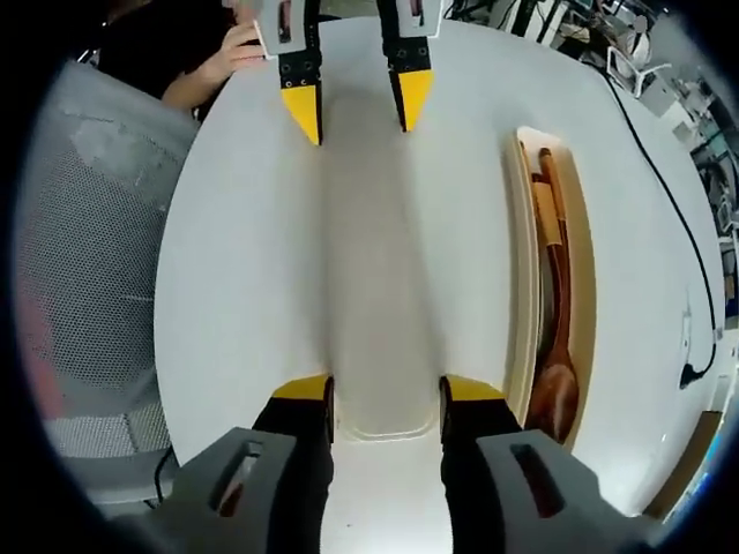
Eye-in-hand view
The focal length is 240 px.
Input: Depth reading at the spot at (544,335)?
[A] 0.056 m [B] 0.118 m
Output: B
Input: the depth at the spot at (522,124)?
[A] 0.033 m [B] 0.156 m [C] 0.340 m [D] 0.072 m
Output: B
Input: How far off is the spot at (236,225) from whoever took this picture?
[A] 0.439 m [B] 0.763 m [C] 0.253 m [D] 0.146 m
Output: D
Input: depth from camera for the spot at (582,300)
[A] 0.058 m [B] 0.111 m [C] 0.030 m
Output: B
Input: What depth would a depth sensor at the camera report for the spot at (223,92)?
[A] 0.385 m [B] 0.184 m
Output: B
Input: Which one's nearer, the spot at (228,139) or the spot at (259,324)?
[A] the spot at (228,139) [B] the spot at (259,324)
Output: B
Input: Tell me the distance between the spot at (522,124) and the spot at (259,324).
[A] 0.254 m [B] 0.132 m
Output: A
